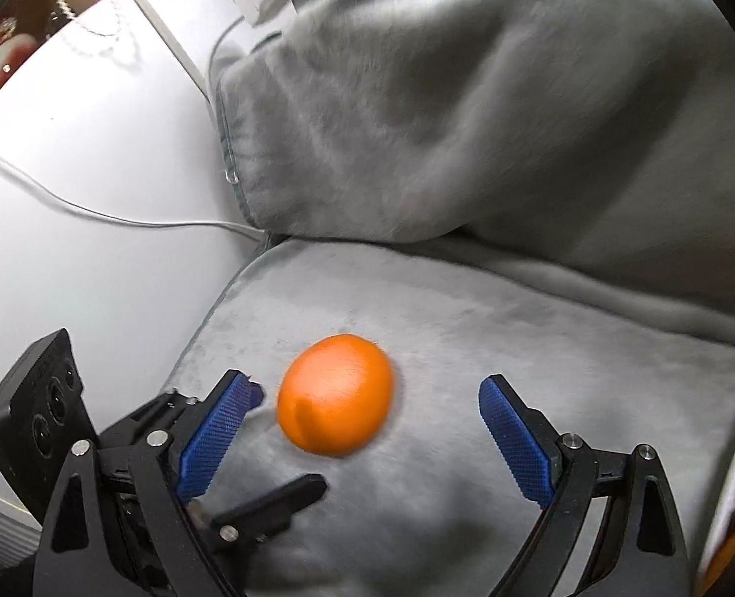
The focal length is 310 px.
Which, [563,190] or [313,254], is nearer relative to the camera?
[563,190]

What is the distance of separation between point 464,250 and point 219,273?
25.7cm

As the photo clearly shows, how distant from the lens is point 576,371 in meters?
0.14

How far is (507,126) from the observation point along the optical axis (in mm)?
114

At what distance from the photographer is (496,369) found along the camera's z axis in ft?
0.55

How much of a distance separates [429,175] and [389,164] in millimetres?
34

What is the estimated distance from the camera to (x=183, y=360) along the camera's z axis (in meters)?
0.30

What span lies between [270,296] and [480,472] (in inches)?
9.80

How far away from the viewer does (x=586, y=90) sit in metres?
0.07

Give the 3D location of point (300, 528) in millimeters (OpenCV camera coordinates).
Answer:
(-43, 153, 156)

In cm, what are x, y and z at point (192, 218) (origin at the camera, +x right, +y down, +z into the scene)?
(-18.2, -8.3, 27.2)

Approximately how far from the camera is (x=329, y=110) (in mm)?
187

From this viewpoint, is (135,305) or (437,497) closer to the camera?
(437,497)

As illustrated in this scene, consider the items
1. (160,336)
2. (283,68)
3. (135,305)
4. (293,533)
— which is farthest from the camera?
(160,336)

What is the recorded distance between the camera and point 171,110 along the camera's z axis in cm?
21.2

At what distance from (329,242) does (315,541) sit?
265mm

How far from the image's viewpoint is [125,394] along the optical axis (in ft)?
0.84

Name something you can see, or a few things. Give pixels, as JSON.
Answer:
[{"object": "thin cable", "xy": [111, 220]}]
